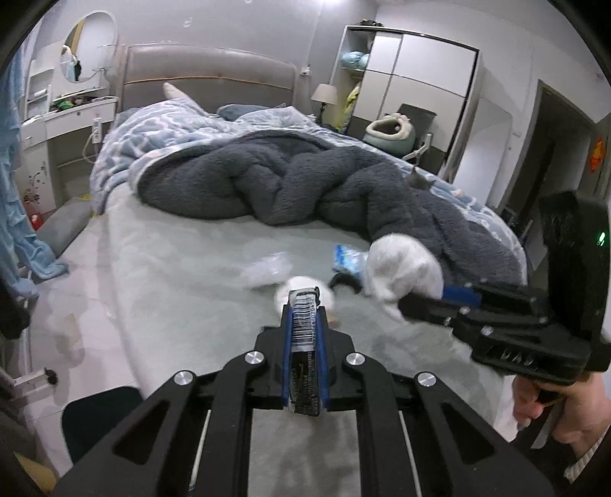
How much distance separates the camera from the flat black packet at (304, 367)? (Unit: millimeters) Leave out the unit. 103
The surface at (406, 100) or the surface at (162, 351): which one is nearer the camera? surface at (162, 351)
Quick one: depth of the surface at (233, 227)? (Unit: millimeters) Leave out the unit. 409
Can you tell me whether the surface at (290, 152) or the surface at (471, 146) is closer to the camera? surface at (290, 152)
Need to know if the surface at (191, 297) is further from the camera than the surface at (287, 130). No
